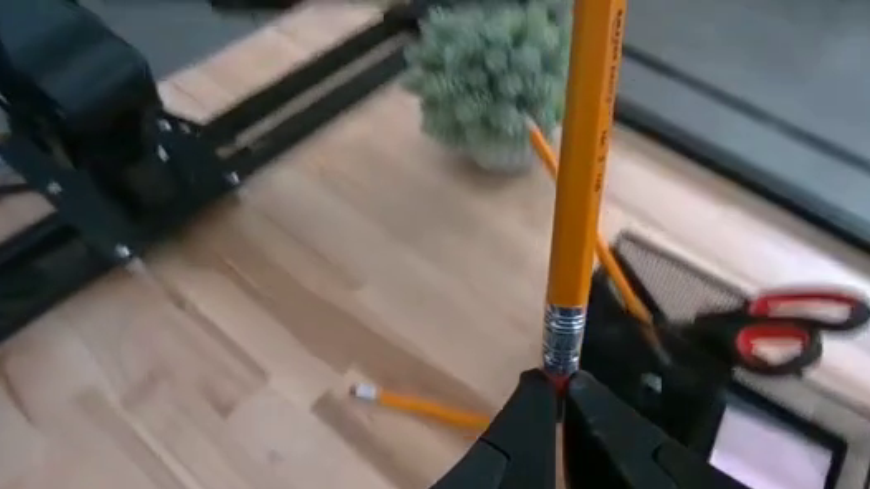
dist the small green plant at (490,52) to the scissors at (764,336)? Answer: approximately 0.292 m
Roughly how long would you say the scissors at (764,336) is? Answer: approximately 0.090 m
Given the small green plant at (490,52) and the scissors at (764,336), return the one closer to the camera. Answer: the scissors
